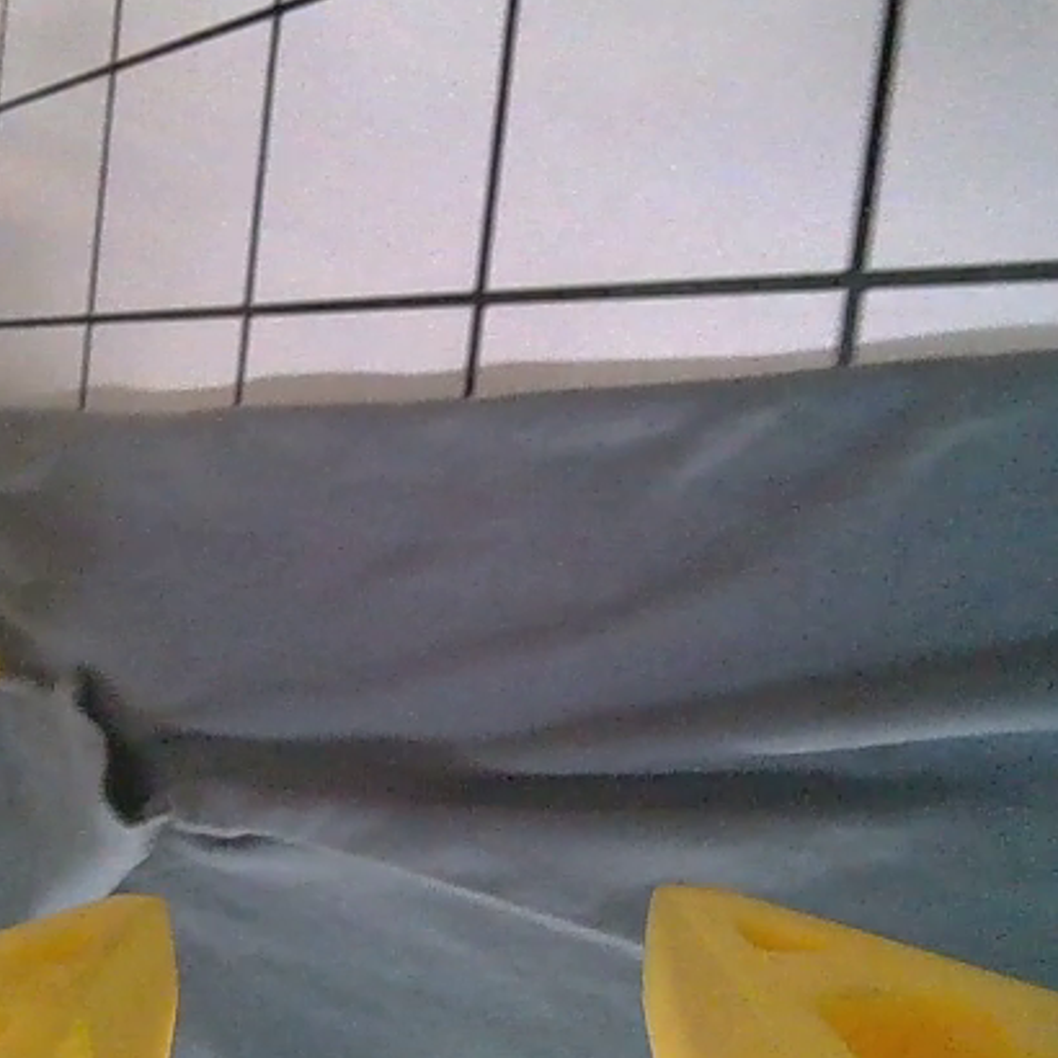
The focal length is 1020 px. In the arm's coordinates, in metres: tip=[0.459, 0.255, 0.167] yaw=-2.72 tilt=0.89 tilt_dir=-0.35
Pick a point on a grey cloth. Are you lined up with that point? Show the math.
Grey cloth: pixel (434, 679)
Spot straight below the gripper: (889, 795)
Error right in the image ≈ -0.115 m
Error up in the image ≈ 0.024 m
Image right, in the arm's axes = (cos(yaw), sin(yaw)) = (cos(-2.72), sin(-2.72)) = (-0.912, -0.409)
Image up, in the arm's axes = (-sin(yaw), cos(yaw)) = (0.409, -0.912)
Move = error right * image right + error up * image up = -0.115 * (-0.912, -0.409) + 0.024 * (0.409, -0.912) = (0.115, 0.025) m
New position = tip + move = (0.459, 0.255) + (0.115, 0.025) = (0.574, 0.280) m
Distance to move = sqrt(0.115^2 + 0.025^2) = 0.118 m
Lined up (within 0.02 m)? 0.118 >= 0.02, so no
